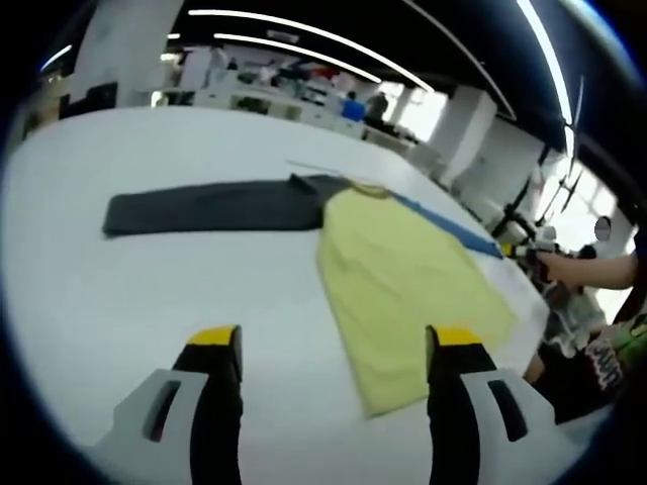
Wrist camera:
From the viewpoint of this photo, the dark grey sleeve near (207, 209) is 0.242 metres away.
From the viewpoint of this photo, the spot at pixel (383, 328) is 0.199 metres away.
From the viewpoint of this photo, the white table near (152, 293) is 0.132 metres away.
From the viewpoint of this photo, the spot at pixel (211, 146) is 0.402 metres away.
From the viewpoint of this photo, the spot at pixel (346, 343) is 0.174 metres away.
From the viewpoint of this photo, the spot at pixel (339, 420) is 0.114 metres away.
